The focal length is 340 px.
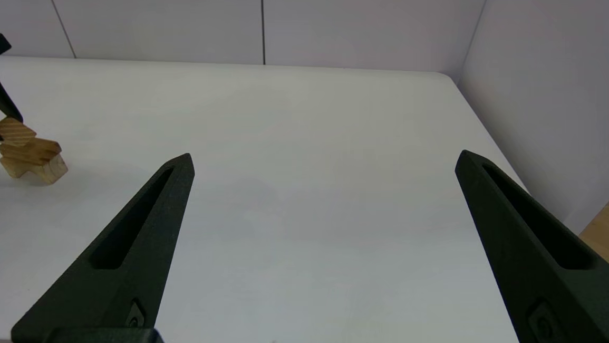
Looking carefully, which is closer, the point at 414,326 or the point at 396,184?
the point at 414,326

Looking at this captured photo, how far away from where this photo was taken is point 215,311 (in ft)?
0.85

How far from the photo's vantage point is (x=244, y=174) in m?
0.39

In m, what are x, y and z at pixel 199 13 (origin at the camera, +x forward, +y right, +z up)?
(0.599, -0.188, 0.279)

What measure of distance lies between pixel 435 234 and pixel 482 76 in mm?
370

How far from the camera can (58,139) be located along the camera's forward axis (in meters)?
0.44

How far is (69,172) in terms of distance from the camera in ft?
1.27

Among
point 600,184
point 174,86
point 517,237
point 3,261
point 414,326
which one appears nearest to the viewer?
point 517,237

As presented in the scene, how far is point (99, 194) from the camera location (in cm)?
35.9

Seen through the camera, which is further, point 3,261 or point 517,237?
point 3,261

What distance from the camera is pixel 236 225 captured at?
332 mm

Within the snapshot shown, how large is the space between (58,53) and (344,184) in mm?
639

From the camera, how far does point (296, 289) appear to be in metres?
0.28

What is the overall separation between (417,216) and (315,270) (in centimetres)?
12.7

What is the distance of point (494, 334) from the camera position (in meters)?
0.26

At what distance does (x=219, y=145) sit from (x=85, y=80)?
341 millimetres

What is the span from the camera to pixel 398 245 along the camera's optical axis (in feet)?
1.05

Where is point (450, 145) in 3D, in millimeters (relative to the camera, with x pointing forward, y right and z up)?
(459, 193, 34)

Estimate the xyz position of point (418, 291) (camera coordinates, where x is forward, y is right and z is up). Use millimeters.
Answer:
(282, 94, -99)

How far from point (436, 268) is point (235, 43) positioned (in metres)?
0.52

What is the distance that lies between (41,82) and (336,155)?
1.780ft

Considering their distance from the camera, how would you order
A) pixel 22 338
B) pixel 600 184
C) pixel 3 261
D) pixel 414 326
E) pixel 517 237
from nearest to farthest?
pixel 22 338 < pixel 517 237 < pixel 414 326 < pixel 3 261 < pixel 600 184

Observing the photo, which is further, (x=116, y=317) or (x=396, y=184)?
(x=396, y=184)
